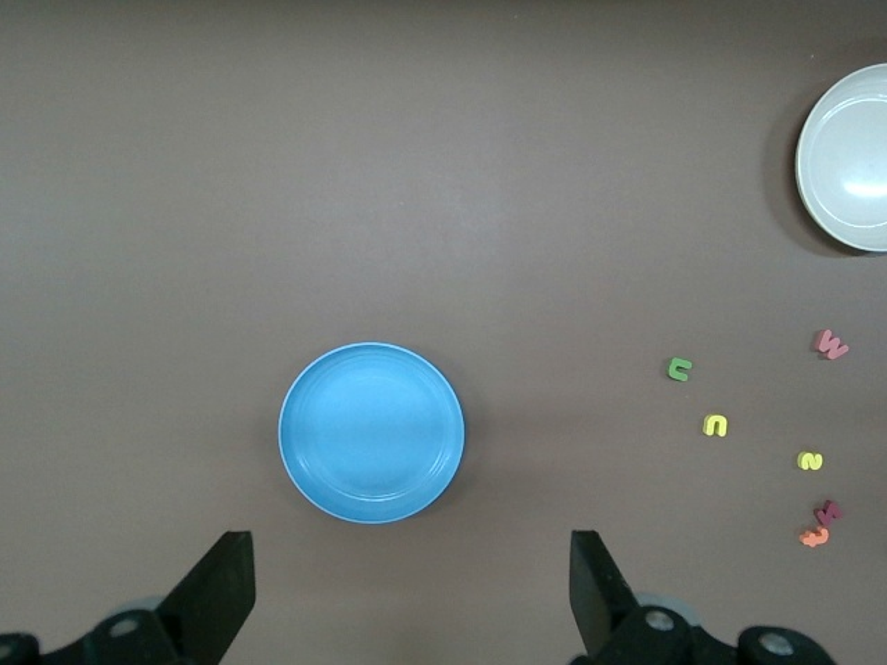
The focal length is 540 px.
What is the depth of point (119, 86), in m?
0.558
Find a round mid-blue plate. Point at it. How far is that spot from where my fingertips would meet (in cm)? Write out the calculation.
Where the fingertips would meet: at (414, 541), depth ≈ 16.4 cm
Round mid-blue plate: at (370, 432), depth ≈ 59.1 cm
Ahead = object depth - fingertip depth = 59.1 - 16.4 = 42.7 cm
Right of the fingertips ≈ -7.4 cm
Down from the fingertips ≈ 4.1 cm
Straight-line distance = sqrt(ahead^2 + right^2 + down^2) = sqrt(42.7^2 + (-7.4)^2 + 4.1^2) = 43.5 cm
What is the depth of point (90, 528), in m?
0.594
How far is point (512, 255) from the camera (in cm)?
58.7
